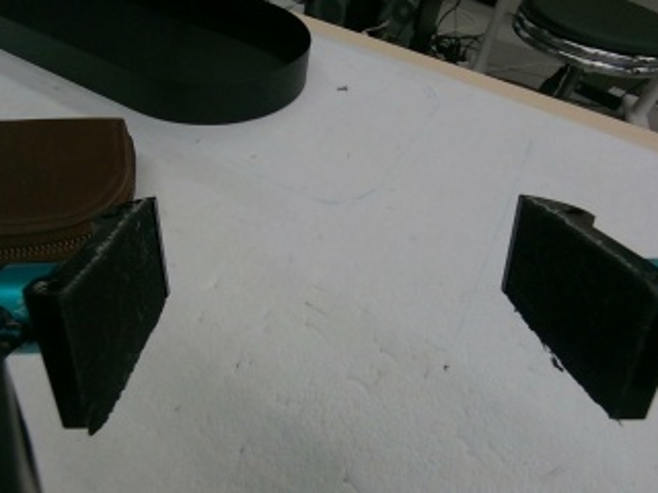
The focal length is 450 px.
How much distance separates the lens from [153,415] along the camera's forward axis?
0.519 feet

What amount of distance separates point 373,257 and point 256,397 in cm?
9.3

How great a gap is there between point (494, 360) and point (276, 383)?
9.4 centimetres

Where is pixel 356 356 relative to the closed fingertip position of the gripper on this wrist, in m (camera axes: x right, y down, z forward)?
(0.010, 0.039, 0.075)

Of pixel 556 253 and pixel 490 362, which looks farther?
pixel 490 362

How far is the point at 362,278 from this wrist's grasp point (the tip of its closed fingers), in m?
0.106

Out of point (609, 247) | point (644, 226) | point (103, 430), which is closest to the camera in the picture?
point (609, 247)

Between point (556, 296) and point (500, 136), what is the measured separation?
0.257m

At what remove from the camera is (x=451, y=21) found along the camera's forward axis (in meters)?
2.138

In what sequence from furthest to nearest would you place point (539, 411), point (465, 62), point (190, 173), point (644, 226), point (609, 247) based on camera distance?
point (465, 62) > point (644, 226) > point (190, 173) > point (539, 411) > point (609, 247)

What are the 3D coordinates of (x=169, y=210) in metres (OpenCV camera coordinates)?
(-0.084, -0.019, 0.230)

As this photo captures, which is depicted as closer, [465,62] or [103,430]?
[103,430]

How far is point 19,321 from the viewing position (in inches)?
2.83

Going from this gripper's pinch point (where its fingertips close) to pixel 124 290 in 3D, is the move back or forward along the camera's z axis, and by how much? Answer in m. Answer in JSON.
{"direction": "back", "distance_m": 0.029}

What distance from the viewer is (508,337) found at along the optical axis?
20.5 cm

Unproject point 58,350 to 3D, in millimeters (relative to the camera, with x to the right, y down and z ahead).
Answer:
(-41, 16, 65)

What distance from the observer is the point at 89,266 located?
0.072 meters

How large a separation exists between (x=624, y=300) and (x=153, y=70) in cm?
34.0

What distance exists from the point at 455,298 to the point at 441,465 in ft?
0.259

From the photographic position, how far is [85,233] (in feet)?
0.617

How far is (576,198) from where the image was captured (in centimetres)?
28.4

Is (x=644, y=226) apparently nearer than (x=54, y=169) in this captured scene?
No

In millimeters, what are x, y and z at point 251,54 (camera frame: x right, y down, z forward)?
(-64, -158, 362)

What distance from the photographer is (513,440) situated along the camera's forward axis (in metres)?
0.172

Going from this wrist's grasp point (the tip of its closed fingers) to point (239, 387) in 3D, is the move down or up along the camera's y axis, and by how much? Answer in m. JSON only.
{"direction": "down", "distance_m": 0.048}

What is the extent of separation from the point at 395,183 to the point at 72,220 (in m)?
0.175

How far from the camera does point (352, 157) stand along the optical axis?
0.932 ft
